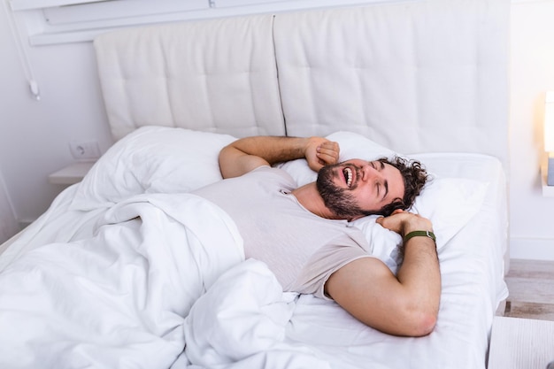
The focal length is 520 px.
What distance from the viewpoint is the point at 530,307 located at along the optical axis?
1.97 meters

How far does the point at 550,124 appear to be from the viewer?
1.80 m

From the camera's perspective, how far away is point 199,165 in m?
1.94

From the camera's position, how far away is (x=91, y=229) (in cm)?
178

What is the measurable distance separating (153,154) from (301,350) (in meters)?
1.16

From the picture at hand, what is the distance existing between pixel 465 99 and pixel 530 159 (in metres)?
0.41

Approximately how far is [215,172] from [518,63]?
1192 mm

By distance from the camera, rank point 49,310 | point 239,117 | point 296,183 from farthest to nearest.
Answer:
point 239,117, point 296,183, point 49,310

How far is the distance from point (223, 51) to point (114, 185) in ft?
2.28

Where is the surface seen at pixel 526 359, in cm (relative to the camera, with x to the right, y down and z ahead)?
(54, 38, 113)

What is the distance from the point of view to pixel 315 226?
1423mm

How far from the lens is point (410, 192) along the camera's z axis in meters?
1.61

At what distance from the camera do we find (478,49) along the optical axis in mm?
1792

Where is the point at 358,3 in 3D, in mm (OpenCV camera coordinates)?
(318, -700, 2006)

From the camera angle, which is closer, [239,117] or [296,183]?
[296,183]

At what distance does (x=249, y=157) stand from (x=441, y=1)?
0.87 metres

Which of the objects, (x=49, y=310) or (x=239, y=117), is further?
(x=239, y=117)

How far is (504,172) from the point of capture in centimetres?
193

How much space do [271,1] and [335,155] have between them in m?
0.77

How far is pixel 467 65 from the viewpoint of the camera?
5.97 ft

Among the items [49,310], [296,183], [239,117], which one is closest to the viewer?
[49,310]

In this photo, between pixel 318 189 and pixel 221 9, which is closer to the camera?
pixel 318 189

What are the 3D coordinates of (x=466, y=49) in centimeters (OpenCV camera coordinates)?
(66, -47, 180)
